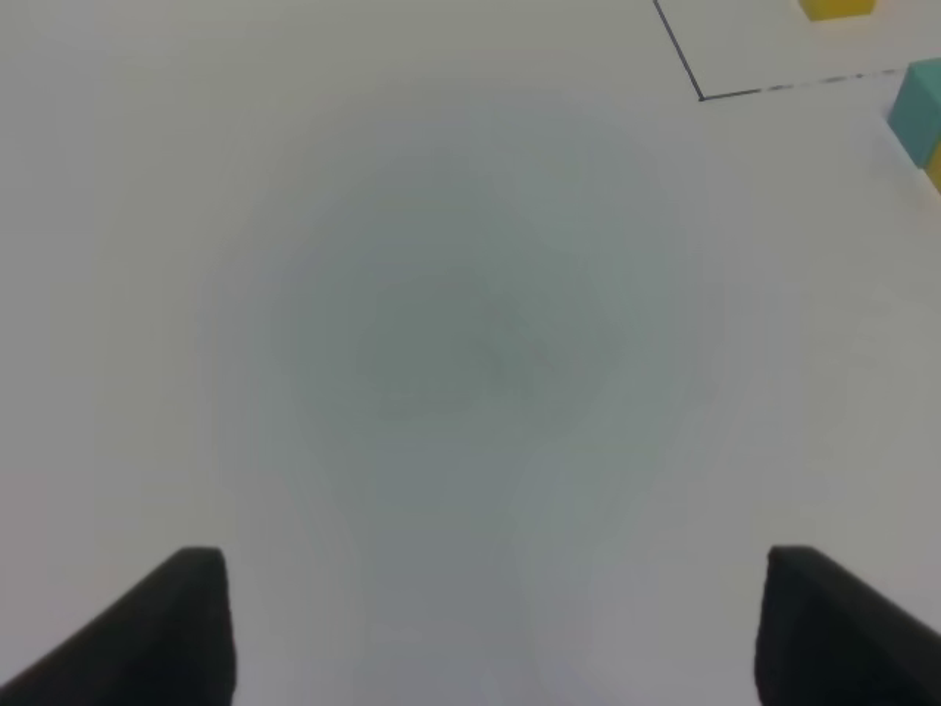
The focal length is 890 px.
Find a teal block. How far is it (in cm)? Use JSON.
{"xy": [916, 111], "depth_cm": 49.1}
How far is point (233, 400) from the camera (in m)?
0.40
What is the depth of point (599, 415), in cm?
39.8
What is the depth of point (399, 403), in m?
0.40
